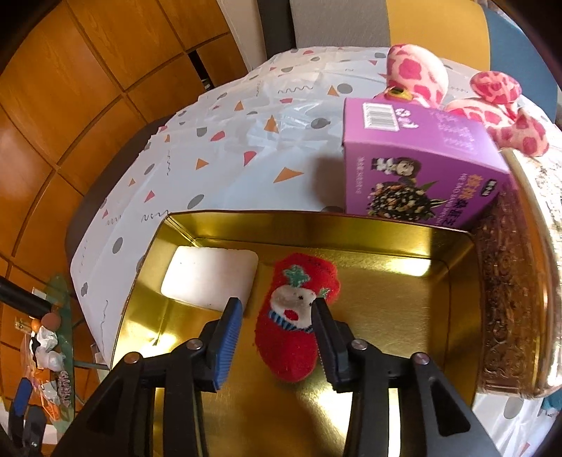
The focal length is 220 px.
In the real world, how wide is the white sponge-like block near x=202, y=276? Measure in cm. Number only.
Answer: 5.7
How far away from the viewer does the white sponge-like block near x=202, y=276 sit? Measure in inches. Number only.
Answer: 7.5
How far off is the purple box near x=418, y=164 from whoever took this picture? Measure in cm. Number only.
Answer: 9.8
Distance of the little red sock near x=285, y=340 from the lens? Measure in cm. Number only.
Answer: 13.5
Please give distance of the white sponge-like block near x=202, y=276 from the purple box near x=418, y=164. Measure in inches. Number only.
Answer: 7.5
